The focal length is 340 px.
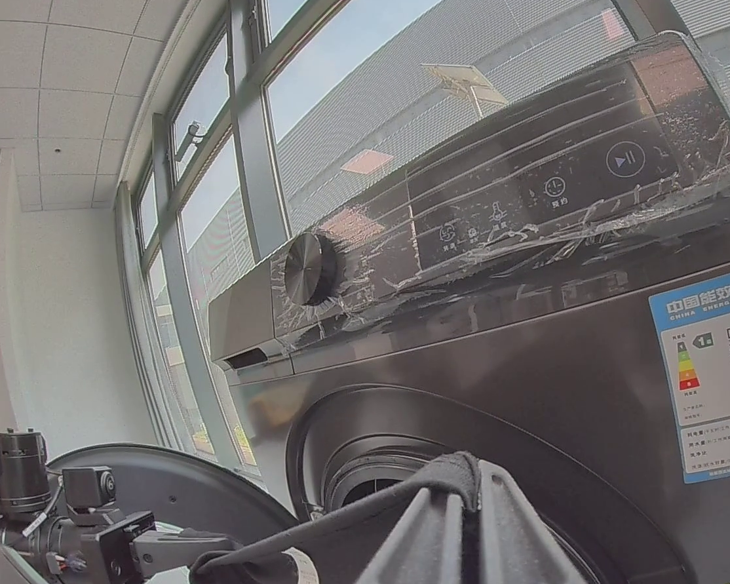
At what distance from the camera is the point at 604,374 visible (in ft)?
0.47

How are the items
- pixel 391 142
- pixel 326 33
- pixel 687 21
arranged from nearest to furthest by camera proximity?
pixel 687 21, pixel 391 142, pixel 326 33

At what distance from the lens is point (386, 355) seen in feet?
0.81

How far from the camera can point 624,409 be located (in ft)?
0.45

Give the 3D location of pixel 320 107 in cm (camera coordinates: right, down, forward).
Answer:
(-21.4, -74.8, 132.3)

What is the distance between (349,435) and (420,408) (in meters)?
0.10

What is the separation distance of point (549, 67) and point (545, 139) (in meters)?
0.78

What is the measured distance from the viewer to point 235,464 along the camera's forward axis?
2447 millimetres

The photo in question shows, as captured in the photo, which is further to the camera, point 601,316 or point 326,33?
point 326,33

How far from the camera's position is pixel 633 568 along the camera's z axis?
5.55 inches

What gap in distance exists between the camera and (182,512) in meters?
0.35

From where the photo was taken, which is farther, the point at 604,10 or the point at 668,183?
the point at 604,10

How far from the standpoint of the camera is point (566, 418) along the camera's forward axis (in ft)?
0.53

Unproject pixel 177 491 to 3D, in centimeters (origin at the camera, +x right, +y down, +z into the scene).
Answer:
(-22.8, 22.4, 35.6)

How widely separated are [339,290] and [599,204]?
189 mm

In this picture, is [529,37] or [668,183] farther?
[529,37]

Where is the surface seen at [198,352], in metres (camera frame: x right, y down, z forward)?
(-1.280, 0.448, 2.568)

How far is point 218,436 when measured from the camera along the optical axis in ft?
8.12

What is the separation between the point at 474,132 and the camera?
0.596 ft

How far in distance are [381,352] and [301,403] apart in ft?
0.46

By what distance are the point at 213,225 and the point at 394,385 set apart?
2.20 metres

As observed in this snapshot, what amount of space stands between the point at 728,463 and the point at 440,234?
0.21 m

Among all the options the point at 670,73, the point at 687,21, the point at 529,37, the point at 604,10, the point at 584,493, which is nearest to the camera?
the point at 670,73
